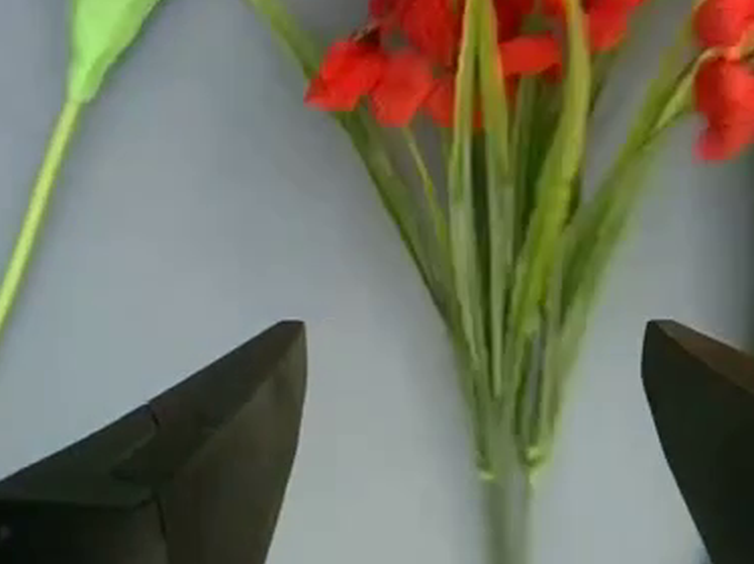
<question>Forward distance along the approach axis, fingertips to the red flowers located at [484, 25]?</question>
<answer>0.050 m along the approach axis.</answer>
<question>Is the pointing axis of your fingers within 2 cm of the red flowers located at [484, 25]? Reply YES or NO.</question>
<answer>NO</answer>
